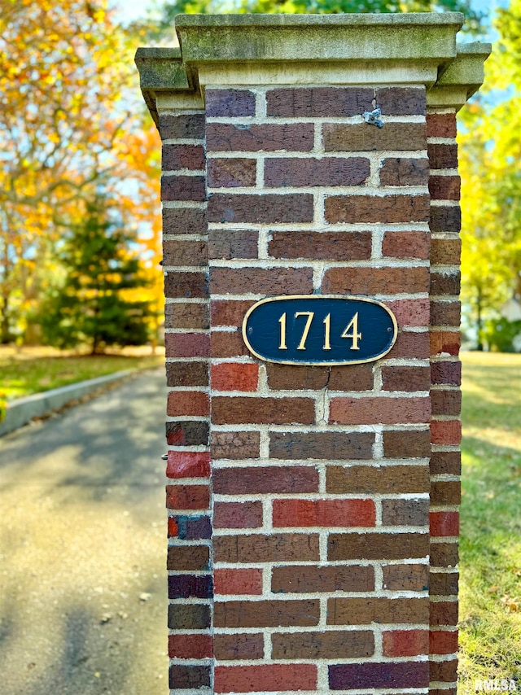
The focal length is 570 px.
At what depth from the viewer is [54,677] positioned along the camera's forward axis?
8.80 feet

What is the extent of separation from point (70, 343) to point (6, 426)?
11479mm

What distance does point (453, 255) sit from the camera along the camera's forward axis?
191 cm

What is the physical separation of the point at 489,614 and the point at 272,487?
189 cm

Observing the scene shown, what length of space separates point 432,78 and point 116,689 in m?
2.80

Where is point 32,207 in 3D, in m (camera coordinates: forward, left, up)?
(12.45, 4.96, 3.03)

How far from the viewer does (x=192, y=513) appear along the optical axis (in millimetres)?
1976

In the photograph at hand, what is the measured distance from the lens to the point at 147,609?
3.30 m

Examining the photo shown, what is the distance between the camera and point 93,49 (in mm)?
10047

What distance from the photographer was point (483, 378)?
12.8 m

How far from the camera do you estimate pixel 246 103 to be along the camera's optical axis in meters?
1.75

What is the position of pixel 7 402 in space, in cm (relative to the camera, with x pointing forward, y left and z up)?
(761, 336, -73)

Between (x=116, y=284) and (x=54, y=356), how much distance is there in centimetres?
295

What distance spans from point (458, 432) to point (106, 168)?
11.3 metres

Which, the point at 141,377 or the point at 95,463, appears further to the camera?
the point at 141,377

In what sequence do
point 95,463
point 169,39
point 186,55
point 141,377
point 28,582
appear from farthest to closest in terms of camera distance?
point 141,377 → point 169,39 → point 95,463 → point 28,582 → point 186,55

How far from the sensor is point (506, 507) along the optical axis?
4449mm

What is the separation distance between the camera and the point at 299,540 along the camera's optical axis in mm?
1781

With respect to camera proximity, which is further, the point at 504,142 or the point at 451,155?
the point at 504,142

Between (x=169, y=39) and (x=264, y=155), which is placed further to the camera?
(x=169, y=39)

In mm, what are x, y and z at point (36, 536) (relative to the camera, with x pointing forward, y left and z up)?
(4191, 1641, -1385)

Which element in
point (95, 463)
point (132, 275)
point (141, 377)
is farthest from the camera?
point (132, 275)

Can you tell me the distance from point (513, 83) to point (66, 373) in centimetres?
1004
